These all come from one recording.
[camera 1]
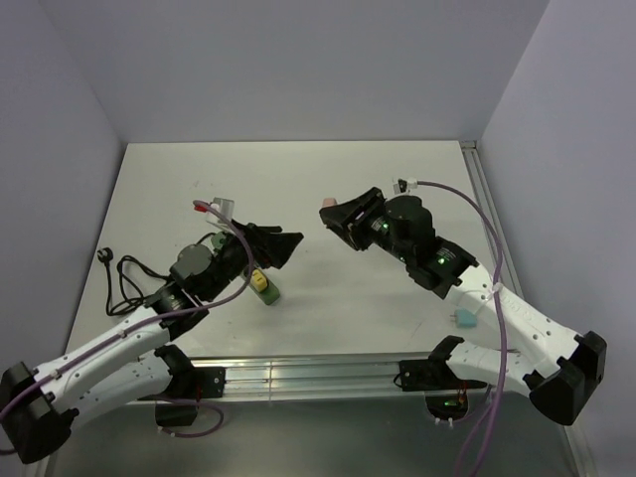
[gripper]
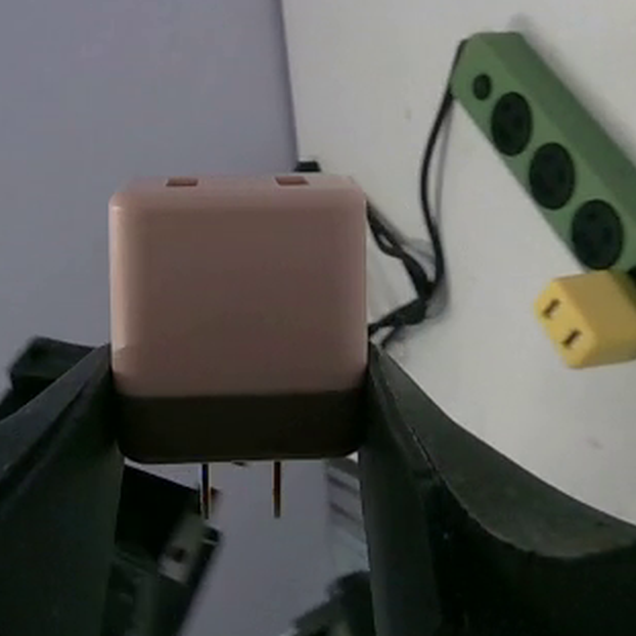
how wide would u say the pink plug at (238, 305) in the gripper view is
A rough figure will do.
Close to 4 cm.
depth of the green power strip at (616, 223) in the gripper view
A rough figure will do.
Close to 40 cm.
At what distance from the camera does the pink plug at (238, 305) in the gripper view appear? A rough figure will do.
The camera is 12 cm from the pink plug at (238, 305) in the gripper view.
